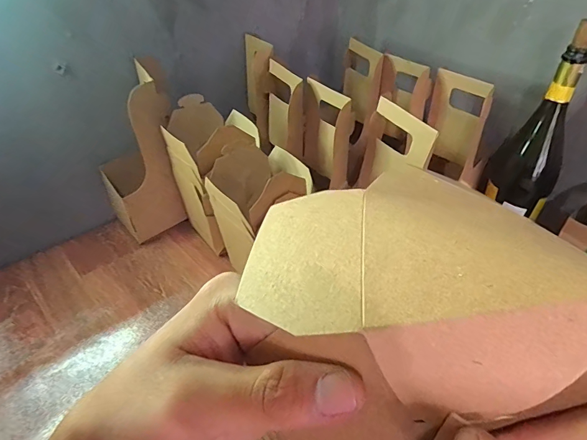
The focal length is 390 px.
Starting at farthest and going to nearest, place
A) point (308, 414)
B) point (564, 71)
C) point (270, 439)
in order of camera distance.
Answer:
1. point (564, 71)
2. point (270, 439)
3. point (308, 414)

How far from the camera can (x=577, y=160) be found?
1.789 feet

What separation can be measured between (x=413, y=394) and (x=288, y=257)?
6.2cm

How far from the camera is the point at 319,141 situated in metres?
0.558

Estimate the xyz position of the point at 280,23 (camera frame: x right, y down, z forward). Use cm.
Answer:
(-2.4, -37.3, 74.5)

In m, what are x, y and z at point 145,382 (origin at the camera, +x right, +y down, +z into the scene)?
(-0.050, 0.056, 0.137)

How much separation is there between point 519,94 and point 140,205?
59.8 centimetres

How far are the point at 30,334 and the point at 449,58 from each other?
2.390 ft

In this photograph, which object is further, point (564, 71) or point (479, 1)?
point (479, 1)

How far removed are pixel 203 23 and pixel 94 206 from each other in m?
0.337

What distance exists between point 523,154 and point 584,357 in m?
0.541

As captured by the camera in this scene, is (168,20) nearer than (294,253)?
No

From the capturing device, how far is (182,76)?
0.673 metres

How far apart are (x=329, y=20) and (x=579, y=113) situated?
50.7 cm

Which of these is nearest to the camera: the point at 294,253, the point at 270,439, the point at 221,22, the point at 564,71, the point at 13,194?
the point at 294,253

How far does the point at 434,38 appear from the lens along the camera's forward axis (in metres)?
0.659

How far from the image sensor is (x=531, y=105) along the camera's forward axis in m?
0.586

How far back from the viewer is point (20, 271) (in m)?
0.556

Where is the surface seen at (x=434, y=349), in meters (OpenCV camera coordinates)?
(0.041, 0.037, 0.109)

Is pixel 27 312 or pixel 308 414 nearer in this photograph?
pixel 308 414

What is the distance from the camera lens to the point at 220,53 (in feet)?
2.267

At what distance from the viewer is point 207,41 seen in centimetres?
65.9

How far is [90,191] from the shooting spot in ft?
1.976
